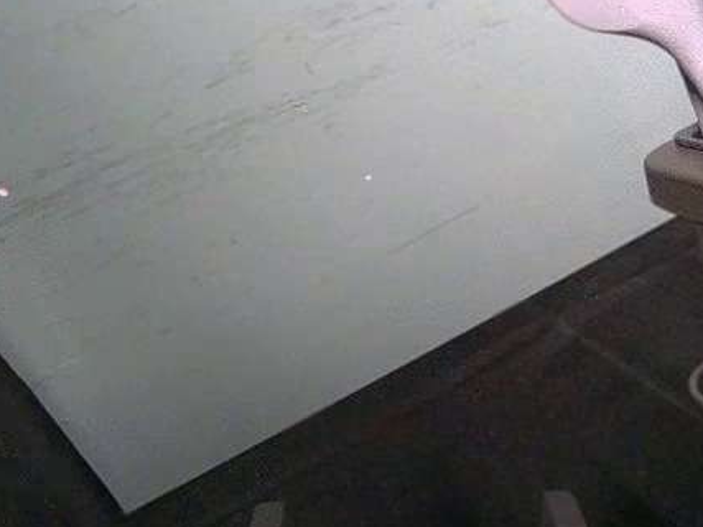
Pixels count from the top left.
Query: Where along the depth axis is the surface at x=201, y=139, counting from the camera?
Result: about 64.2 centimetres
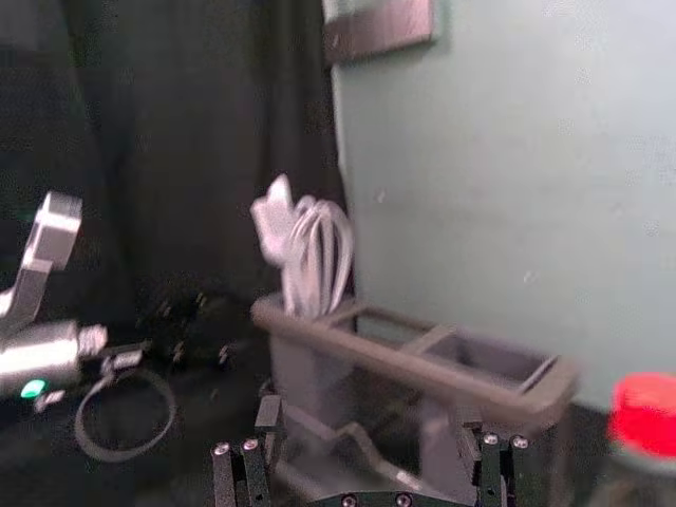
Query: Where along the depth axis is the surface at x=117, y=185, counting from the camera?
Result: about 77.5 centimetres
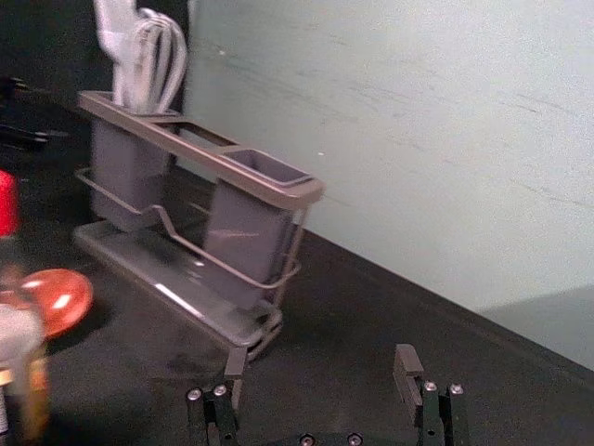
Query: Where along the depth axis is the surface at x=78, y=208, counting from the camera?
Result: about 45.4 centimetres
